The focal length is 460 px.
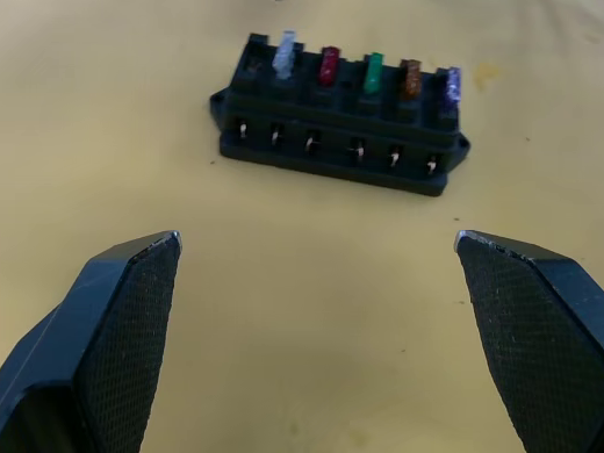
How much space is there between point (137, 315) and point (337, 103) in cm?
13.1

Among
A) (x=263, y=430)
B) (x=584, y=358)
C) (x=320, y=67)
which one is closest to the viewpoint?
(x=584, y=358)

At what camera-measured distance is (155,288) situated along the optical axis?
0.280 feet

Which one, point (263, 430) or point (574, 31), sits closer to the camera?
point (263, 430)

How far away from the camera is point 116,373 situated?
6.7 cm

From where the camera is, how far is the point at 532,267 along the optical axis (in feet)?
0.255

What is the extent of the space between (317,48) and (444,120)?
8.8cm

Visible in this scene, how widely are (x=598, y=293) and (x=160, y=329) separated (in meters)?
0.075

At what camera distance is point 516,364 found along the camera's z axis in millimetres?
82

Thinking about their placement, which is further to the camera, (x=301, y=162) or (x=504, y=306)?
(x=301, y=162)

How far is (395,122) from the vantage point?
18.0cm

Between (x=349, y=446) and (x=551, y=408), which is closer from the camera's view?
(x=551, y=408)

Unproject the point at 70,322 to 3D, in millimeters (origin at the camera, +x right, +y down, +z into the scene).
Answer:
(-32, 13, 63)

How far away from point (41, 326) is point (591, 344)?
0.248ft

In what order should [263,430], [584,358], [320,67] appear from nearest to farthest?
[584,358] < [263,430] < [320,67]

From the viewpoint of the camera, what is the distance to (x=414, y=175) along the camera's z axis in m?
0.192

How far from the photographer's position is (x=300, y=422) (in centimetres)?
12.8

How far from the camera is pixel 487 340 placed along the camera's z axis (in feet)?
0.306

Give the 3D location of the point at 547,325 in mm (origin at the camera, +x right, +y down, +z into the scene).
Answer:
(38, 15, 73)

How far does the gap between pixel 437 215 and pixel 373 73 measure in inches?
2.47

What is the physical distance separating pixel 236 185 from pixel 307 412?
0.308ft

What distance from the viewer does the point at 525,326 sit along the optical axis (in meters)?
0.079

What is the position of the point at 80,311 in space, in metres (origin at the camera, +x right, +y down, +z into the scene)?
(-0.032, 0.012, 0.065)
